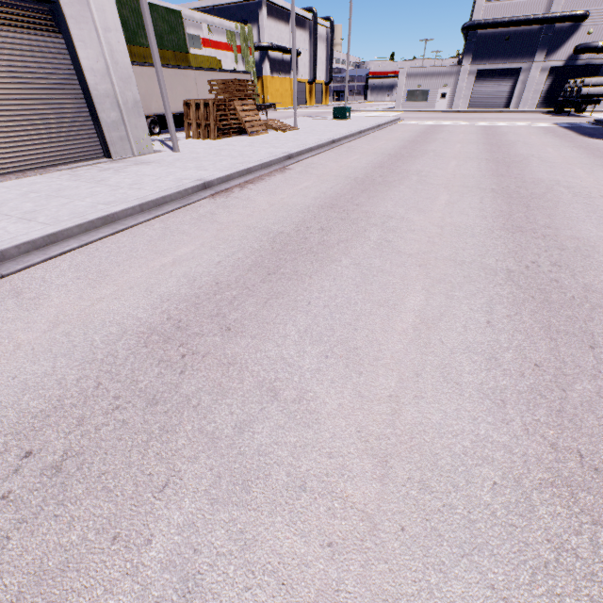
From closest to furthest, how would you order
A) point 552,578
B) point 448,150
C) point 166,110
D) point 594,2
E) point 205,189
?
point 552,578 < point 205,189 < point 166,110 < point 448,150 < point 594,2

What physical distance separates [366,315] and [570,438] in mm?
1988

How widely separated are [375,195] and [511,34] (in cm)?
4767

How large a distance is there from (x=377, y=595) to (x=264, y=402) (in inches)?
54.7

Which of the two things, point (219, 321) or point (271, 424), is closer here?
point (271, 424)

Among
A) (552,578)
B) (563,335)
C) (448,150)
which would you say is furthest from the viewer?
(448,150)

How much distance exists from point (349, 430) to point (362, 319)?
142cm

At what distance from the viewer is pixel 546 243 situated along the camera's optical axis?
514 cm

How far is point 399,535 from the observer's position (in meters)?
1.77

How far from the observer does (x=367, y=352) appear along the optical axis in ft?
9.93

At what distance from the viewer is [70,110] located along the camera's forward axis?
34.8ft

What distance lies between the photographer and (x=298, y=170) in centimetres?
1055

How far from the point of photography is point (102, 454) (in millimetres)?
2197

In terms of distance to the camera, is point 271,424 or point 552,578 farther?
point 271,424

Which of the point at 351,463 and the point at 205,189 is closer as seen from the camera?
the point at 351,463

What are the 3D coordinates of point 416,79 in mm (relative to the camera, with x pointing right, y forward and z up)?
(16317, 42625, 31369)

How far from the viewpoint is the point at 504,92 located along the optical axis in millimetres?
39719

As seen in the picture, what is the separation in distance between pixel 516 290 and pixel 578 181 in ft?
25.4

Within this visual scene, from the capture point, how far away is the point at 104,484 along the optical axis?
203 centimetres

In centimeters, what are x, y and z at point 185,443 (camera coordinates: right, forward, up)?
(-87, 226, -106)

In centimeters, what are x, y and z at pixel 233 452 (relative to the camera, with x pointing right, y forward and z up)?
(-50, 220, -110)

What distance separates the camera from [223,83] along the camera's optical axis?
1680 cm

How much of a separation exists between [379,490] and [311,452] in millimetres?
506
